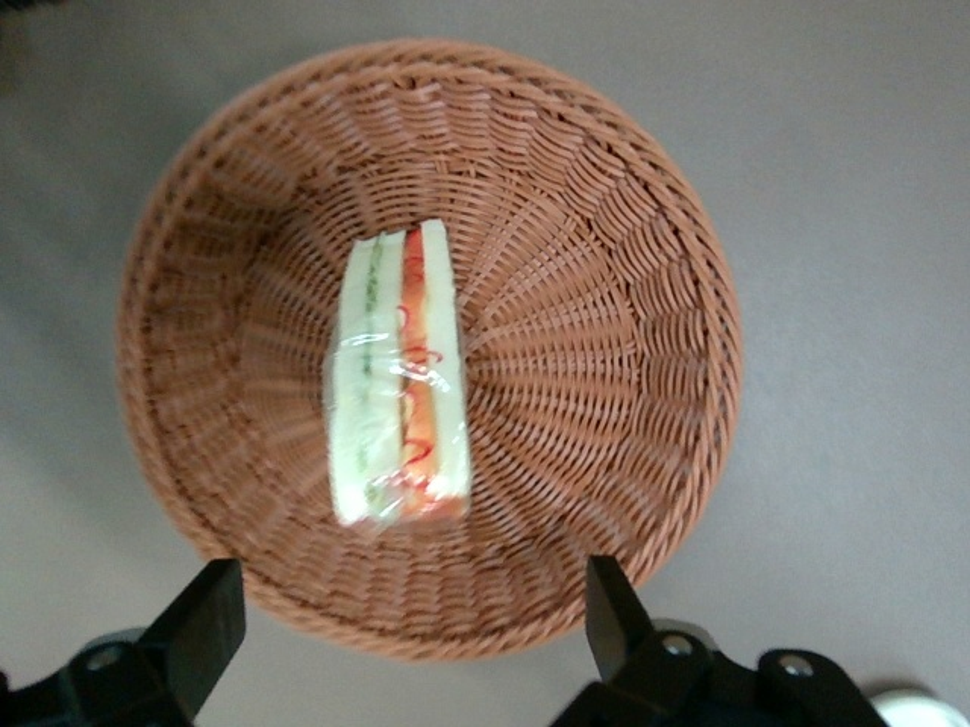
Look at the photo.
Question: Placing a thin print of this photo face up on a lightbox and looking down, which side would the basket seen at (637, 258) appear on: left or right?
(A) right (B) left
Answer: A

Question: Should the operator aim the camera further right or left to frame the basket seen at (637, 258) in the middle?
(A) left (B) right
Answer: B

